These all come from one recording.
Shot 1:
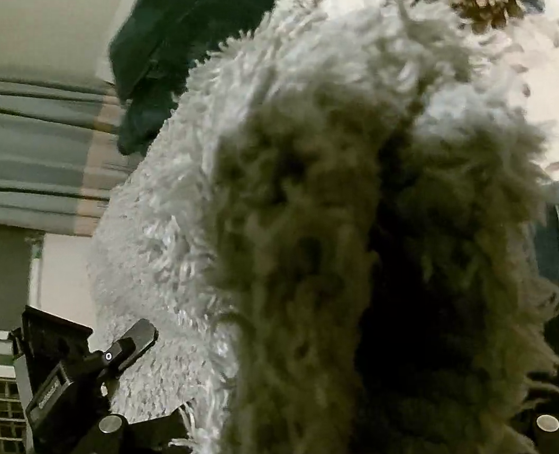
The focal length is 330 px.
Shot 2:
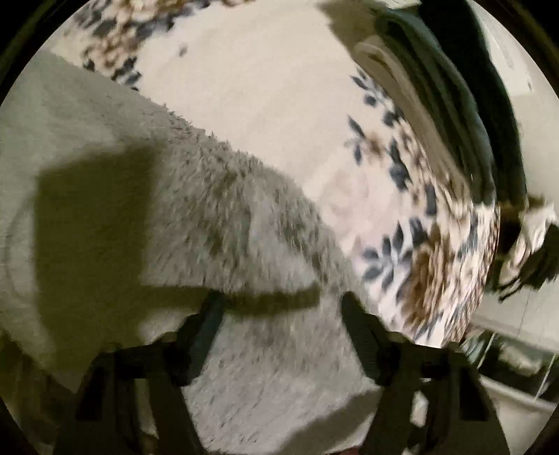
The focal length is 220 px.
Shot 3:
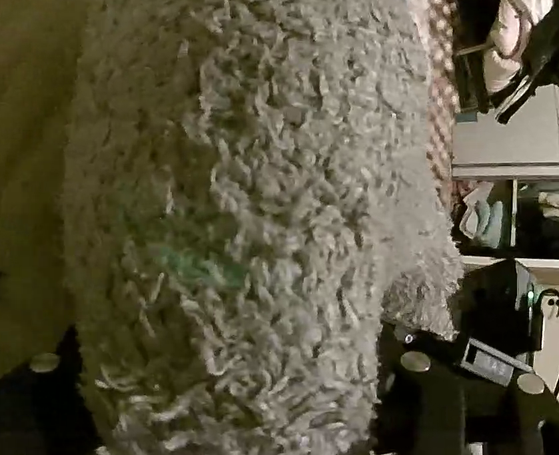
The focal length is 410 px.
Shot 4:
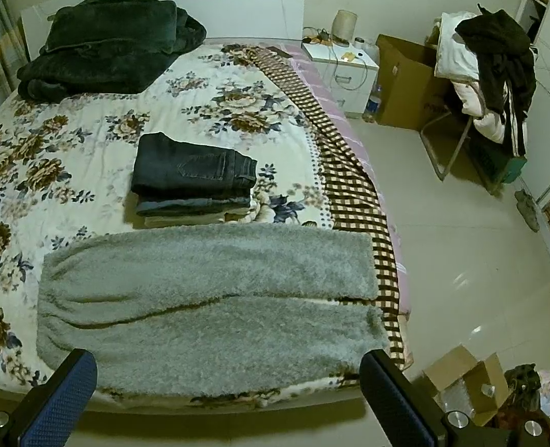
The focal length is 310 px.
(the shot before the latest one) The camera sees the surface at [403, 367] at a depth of 0.09 m.
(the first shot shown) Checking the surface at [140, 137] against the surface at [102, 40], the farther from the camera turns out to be the surface at [102, 40].
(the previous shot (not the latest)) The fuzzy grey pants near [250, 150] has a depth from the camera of 0.07 m.
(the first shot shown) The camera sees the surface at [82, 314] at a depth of 1.24 m.
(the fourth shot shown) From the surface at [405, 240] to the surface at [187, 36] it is 1.68 m.
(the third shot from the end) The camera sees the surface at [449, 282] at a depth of 0.28 m.
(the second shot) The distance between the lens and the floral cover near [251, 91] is 0.13 m.
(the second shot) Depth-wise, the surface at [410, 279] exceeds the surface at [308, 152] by 0.07 m.
